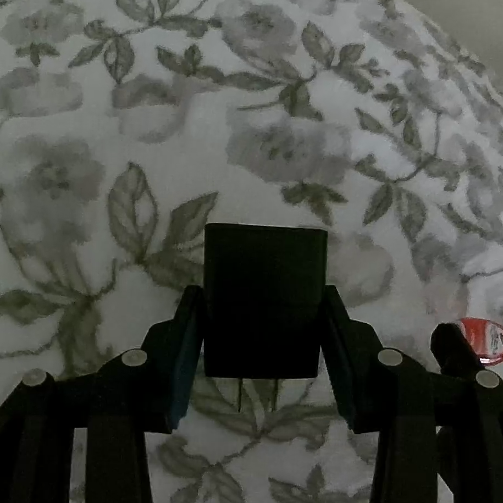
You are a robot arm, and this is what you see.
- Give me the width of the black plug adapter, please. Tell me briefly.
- About 3.7 cm.
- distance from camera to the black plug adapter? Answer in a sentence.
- That's 10.7 cm.
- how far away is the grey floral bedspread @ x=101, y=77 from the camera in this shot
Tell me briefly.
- Roughly 18.1 cm from the viewpoint.
